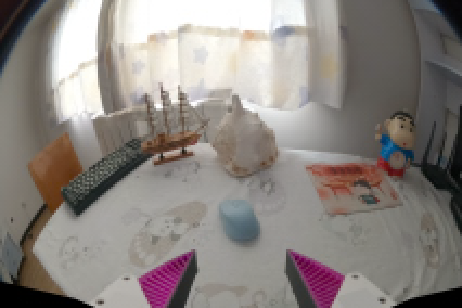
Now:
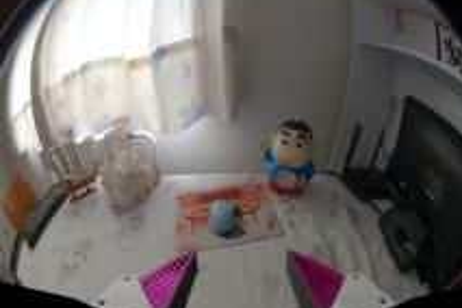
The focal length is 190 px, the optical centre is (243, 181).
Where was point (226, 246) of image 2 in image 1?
[368, 210]
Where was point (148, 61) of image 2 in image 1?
[267, 37]
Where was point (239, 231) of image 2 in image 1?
[374, 199]
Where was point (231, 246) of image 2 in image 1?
[372, 210]
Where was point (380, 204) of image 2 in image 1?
[447, 193]
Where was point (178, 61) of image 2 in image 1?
[302, 43]
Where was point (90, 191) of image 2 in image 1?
[186, 155]
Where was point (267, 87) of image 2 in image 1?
[365, 85]
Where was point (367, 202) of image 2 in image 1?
[441, 190]
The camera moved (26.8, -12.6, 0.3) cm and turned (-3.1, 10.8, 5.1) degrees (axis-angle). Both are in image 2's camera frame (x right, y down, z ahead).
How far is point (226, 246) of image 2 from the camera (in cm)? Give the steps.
Match in image 1: (368, 210)
Lens distortion: too large to triangulate
Estimated depth ≈ 42.3 cm
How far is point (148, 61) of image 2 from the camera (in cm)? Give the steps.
Match in image 1: (267, 37)
Lens distortion: too large to triangulate
Estimated depth ≈ 49.3 cm
